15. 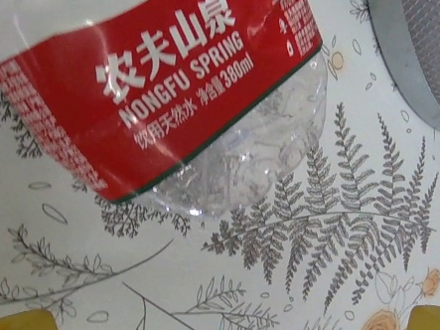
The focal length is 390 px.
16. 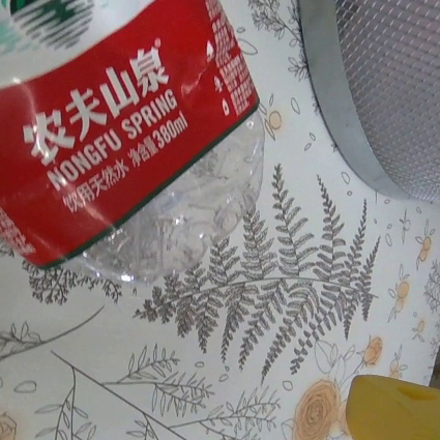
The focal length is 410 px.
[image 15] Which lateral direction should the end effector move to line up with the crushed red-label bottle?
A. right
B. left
B
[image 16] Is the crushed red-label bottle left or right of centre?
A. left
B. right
A
